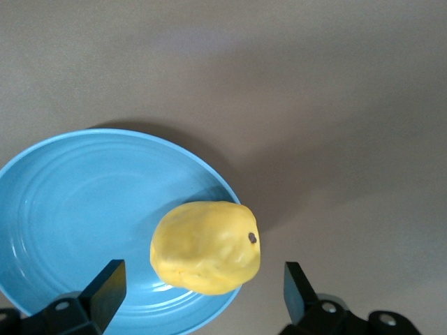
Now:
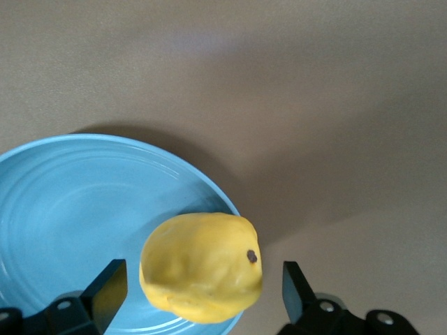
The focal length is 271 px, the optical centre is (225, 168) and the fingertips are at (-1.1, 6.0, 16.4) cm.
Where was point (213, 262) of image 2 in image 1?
[219, 241]
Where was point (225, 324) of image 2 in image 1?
[226, 297]
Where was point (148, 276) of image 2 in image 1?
[161, 254]
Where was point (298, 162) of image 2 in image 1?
[295, 155]
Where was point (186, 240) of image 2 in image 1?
[196, 224]
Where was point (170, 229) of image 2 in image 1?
[179, 214]
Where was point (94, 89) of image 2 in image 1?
[115, 88]
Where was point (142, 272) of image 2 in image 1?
[155, 251]
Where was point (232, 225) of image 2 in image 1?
[236, 211]
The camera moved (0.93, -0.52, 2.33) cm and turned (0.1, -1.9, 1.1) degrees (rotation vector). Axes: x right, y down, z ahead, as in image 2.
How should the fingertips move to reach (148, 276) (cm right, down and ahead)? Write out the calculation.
Match in image 1: (161, 254)
Lens distortion: small
Without the rotation = (161, 254) rotated by (-0.1, 1.9, -1.1) degrees = (172, 255)
Shift in x = 172 - 148 = 24 px
Pixels from centre = 172 - 225 = -53 px
Depth = (focal length * move right - pixels from centre * move ahead) / shift = (271 * 0.93 - (-53) * 2.33) / 24 = (252.03 - (-123.49)) / 24 = 375.52 / 24 = 15.6 cm
Right of the camera = (x - centre x) * depth / focal length = (148 - 225) * 15.6 / 271 = -4.4 cm
Down from the camera = (y - centre y) * depth / focal length = (276 - 168) * 15.6 / 271 = 6.2 cm
Offset = (right, down, depth) - fingertips = (-4.4, 6.2, 15.6) - (-1.1, 6.0, 16.4) = (-3.3, 0.2, -0.8) cm
Between the fingers? maybe
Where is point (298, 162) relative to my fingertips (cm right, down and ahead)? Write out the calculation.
Match in image 1: (295, 155)
Lens distortion: small
Without the rotation = (295, 155) rotated by (-0.1, 1.9, -1.1) degrees = (304, 154)
Shift in y = 154 - 162 = -8 px, too small to triangulate
Depth ~ 18.5 cm
Right of the camera = (x - centre x) * depth / focal length = (298 - 225) * 18.5 / 271 = 5.0 cm
Down from the camera = (y - centre y) * depth / focal length = (162 - 168) * 18.5 / 271 = -0.4 cm
Offset = (right, down, depth) - fingertips = (5.0, -0.4, 18.5) - (-1.1, 6.0, 16.4) = (6.1, -6.4, 2.1) cm
Between the fingers? no
